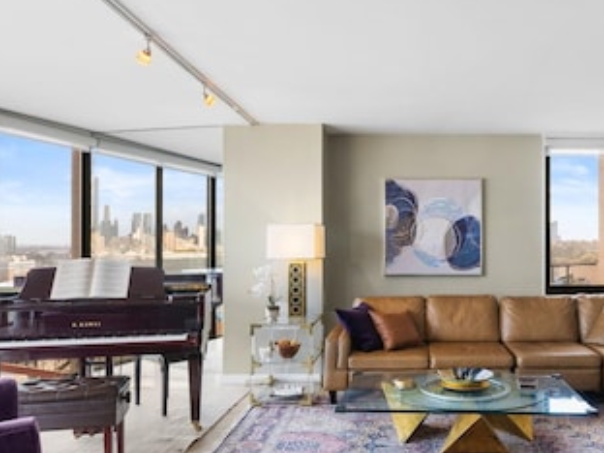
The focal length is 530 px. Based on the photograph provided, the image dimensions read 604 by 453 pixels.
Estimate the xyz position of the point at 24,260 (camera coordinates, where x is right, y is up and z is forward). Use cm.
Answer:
(-249, -33, 545)

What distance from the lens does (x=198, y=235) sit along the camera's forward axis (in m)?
7.52

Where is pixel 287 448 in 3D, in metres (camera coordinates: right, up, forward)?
(-0.07, -1.43, 3.42)

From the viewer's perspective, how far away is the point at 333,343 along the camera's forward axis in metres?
4.28

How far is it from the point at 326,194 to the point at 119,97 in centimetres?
199

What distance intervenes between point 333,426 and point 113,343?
5.17ft

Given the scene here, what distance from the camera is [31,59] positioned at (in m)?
3.73

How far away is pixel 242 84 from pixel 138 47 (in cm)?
82

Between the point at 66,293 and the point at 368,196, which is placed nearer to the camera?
the point at 66,293

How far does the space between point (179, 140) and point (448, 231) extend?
3.09 m

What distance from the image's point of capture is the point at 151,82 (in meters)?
4.09

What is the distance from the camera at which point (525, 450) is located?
10.1 ft

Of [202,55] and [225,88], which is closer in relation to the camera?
[202,55]

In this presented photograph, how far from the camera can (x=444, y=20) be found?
2672 mm

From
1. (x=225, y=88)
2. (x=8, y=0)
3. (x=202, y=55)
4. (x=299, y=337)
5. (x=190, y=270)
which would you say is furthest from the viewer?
(x=190, y=270)

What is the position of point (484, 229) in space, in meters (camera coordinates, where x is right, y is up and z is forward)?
(1.90, -0.03, 5.20)

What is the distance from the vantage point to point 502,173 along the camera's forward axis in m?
5.20

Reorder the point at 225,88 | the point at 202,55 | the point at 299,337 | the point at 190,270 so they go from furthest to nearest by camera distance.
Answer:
the point at 190,270
the point at 299,337
the point at 225,88
the point at 202,55

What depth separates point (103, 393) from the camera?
3.16 meters

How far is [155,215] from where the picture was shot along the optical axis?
22.4 feet

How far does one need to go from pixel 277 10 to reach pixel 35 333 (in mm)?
2538

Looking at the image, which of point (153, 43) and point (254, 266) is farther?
point (254, 266)

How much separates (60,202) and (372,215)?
3.10 meters
